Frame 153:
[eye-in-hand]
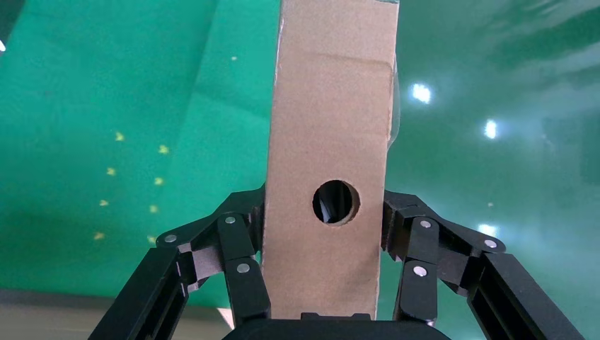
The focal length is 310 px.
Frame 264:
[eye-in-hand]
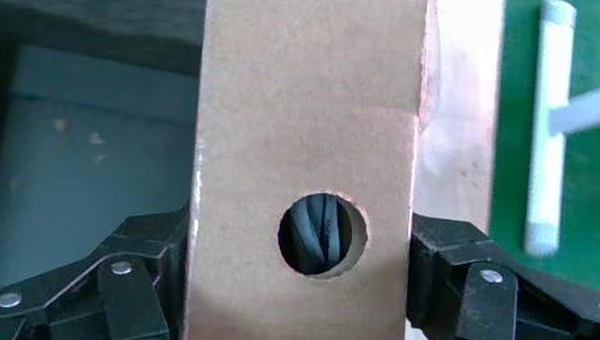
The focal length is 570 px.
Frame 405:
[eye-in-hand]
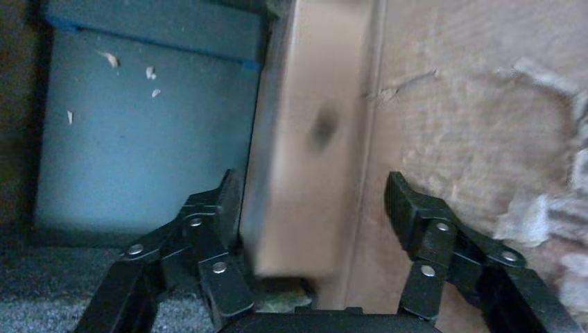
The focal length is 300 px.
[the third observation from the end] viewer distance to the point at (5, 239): 17 inches.
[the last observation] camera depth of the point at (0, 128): 10 inches.
